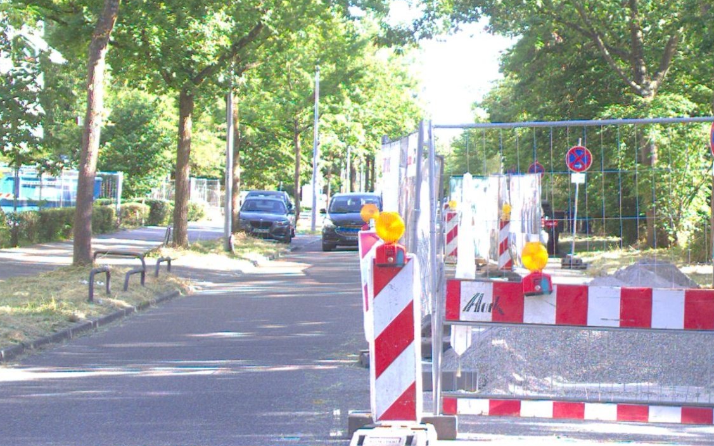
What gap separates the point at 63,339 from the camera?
2313 centimetres

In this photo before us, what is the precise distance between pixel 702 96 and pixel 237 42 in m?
10.9

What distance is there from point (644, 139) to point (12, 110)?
16.6m

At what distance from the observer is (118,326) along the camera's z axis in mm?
26309

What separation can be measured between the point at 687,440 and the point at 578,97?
52.6 metres

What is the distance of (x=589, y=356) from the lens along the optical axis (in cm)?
1853

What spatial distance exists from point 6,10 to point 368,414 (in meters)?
27.2

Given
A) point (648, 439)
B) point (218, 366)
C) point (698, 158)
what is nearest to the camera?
point (648, 439)

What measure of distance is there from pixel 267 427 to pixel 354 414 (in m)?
0.95

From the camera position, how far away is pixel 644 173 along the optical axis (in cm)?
6056

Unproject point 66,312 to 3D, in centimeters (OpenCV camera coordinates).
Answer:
(-350, 108, 2634)

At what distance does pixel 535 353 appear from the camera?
1830cm

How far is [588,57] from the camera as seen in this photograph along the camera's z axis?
6431cm

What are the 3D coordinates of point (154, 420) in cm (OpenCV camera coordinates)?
(-143, 139, 1540)

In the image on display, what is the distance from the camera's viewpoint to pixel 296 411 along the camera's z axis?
15783 mm

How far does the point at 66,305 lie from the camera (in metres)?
26.7

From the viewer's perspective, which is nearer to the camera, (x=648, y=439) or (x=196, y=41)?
(x=648, y=439)

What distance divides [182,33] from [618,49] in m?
18.4

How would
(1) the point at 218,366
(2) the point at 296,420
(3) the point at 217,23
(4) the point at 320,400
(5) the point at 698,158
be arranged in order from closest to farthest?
1. (2) the point at 296,420
2. (4) the point at 320,400
3. (1) the point at 218,366
4. (3) the point at 217,23
5. (5) the point at 698,158

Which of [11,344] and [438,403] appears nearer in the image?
[438,403]

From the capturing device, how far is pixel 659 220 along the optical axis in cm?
6126

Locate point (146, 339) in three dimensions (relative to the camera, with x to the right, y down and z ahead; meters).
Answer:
(-2.34, 1.29, 24.13)
